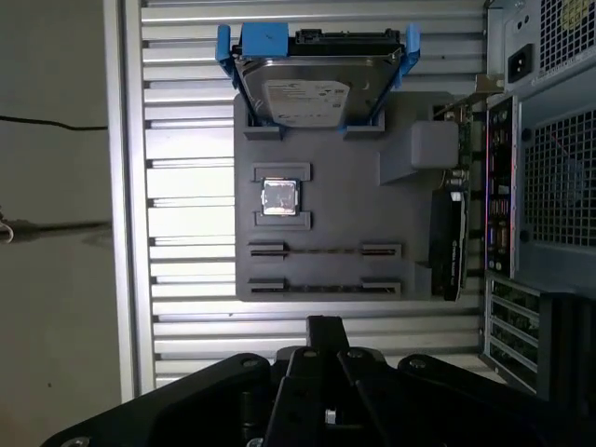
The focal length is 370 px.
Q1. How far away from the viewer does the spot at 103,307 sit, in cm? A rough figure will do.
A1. 120 cm

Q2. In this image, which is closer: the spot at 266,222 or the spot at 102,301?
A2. the spot at 266,222

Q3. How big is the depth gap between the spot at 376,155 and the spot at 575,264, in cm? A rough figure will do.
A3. 12 cm

